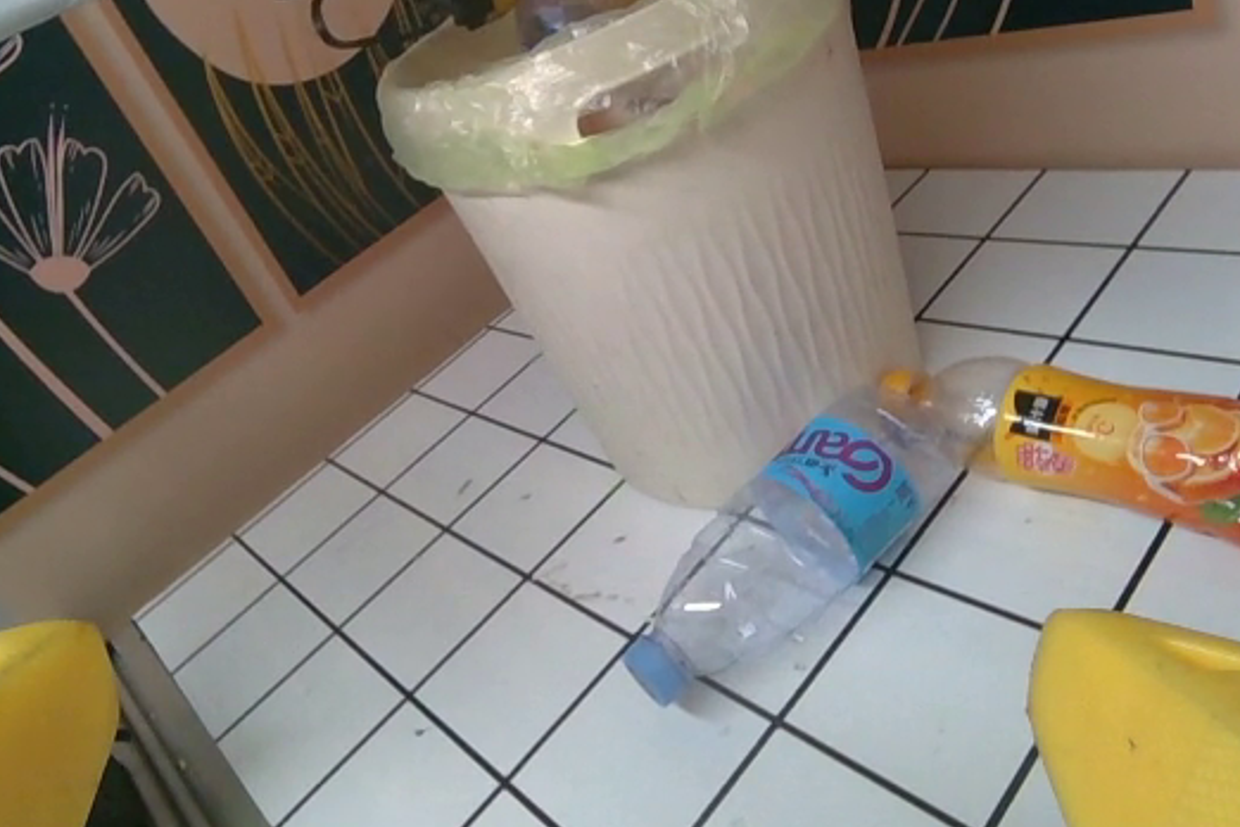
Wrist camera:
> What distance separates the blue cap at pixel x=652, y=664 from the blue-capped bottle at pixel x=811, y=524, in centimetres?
10.0 cm.
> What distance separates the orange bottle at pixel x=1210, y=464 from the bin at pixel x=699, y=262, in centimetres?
23.3 cm.
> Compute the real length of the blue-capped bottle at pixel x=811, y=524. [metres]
0.209 m.
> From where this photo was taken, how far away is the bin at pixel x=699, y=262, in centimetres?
46.6 cm.
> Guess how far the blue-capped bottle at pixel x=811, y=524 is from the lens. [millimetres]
446 mm.
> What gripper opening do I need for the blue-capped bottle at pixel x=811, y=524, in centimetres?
6.7 cm.
